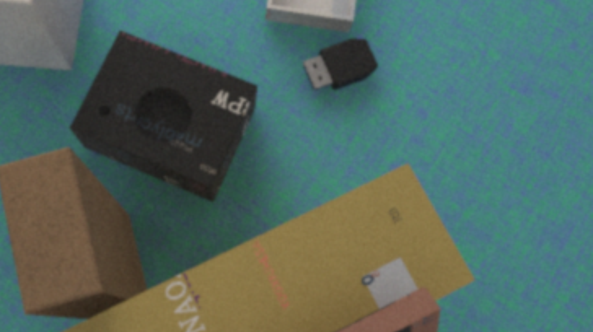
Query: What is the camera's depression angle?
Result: ~75 deg
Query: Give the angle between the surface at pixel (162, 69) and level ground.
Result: ~0 deg
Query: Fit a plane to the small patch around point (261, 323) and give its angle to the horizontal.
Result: ~0 deg
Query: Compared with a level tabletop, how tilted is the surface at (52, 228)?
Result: ~0 deg
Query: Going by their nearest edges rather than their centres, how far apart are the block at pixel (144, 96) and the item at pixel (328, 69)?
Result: ~0.03 meters
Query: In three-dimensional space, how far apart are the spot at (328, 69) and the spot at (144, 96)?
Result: ~0.09 meters
